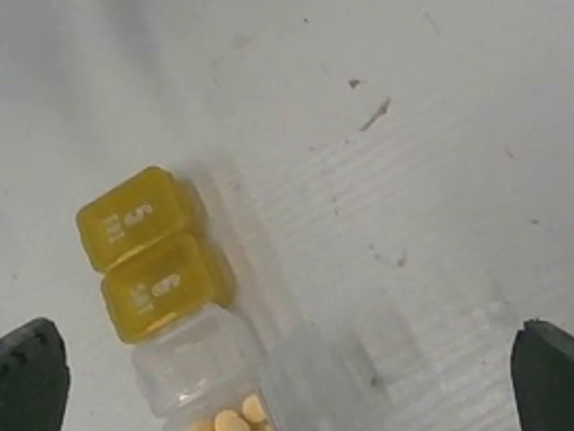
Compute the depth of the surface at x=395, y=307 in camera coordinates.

approx. 288 mm

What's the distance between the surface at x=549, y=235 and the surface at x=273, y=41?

approx. 134 mm

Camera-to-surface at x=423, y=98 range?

approx. 304 mm

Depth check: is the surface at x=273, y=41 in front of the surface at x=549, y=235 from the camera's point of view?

no

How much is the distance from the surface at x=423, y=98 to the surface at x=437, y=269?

approx. 64 mm

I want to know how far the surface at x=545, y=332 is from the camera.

approx. 137 mm

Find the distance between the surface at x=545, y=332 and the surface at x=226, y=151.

approx. 206 mm

